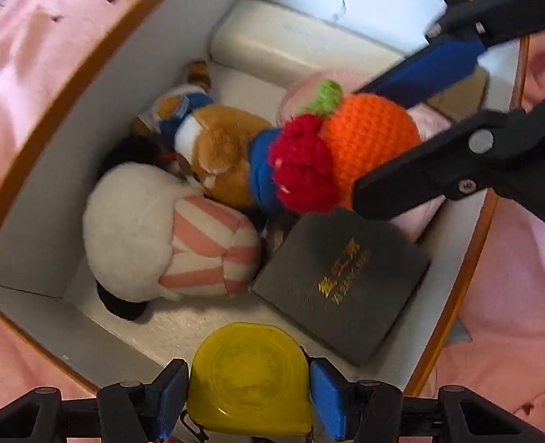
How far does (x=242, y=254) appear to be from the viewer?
0.652 ft

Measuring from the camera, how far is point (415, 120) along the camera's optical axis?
224 millimetres

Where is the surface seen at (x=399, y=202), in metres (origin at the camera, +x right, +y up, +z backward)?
(0.037, 0.006, -0.109)

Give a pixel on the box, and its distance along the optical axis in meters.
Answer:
[9, 219], 0.172 meters

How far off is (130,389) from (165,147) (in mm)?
170

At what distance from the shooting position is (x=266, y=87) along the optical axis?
29.6 cm

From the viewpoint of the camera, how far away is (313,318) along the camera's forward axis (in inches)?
7.51

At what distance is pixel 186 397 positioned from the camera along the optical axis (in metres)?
0.128

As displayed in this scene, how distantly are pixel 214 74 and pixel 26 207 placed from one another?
18.3 centimetres

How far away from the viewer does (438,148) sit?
9.3 cm

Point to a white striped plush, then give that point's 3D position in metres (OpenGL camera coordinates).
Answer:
(169, 245), at (-0.052, -0.012, -0.192)

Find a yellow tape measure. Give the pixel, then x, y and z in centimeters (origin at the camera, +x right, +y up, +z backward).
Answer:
(252,380), at (-0.7, -5.8, -13.4)

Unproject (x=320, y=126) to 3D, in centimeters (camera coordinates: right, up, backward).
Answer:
(1.5, 3.1, -12.2)

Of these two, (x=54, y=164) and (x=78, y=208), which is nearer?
(x=54, y=164)

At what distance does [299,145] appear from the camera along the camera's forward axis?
0.119 metres

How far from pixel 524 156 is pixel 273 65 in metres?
0.240

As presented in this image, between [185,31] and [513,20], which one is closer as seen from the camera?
[513,20]

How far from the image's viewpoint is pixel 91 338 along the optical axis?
21.3 centimetres

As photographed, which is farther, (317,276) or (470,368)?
(470,368)

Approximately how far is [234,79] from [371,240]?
17.9 cm
